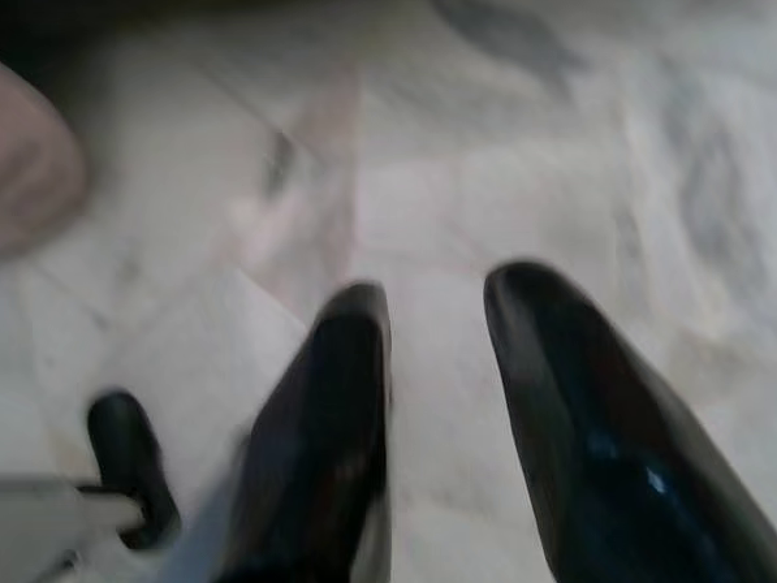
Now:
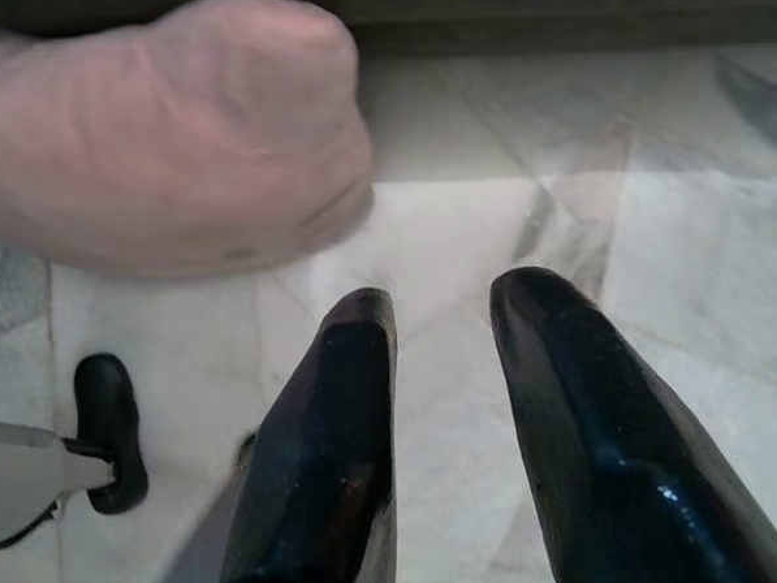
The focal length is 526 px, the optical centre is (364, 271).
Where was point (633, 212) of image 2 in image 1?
[372, 142]
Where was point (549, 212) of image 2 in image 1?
[291, 156]
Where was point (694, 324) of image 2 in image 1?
[450, 240]
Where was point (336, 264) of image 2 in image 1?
[87, 239]
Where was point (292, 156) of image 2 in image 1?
out of view
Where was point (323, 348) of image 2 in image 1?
on the gripper
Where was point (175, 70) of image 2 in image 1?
out of view
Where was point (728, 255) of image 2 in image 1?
[471, 168]
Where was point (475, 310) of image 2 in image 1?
[232, 262]
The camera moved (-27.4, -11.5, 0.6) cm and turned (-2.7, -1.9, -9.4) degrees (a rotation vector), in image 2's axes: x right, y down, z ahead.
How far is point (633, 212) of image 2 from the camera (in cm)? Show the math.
Same point in image 1: (372, 142)
Lens distortion: small
Without the rotation = (372, 142) rotated by (2.7, 1.9, 9.4) degrees = (413, 120)
Parallax in x = 413 - 633 = -220 px
Pixels from centre = 413 - 364 = 49 px
Depth = (focal length · move right - pixels from centre · move ahead) / parallax = (526 · (-27.4) - 49 · 0.6) / (-220) = (-14412.4 - 29.4) / (-220) = -14441.8 / (-220) = 65.6 cm
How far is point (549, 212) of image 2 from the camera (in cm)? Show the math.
Same point in image 1: (291, 156)
Lens distortion: small
Without the rotation = (291, 156) rotated by (2.7, 1.9, 9.4) degrees = (330, 121)
Parallax in x = 330 - 549 = -219 px
Pixels from centre = 330 - 364 = -34 px
Depth = (focal length · move right - pixels from centre · move ahead) / parallax = (526 · (-27.4) - (-34) · 0.6) / (-219) = (-14412.4 - (-20.4)) / (-219) = -14392 / (-219) = 65.7 cm
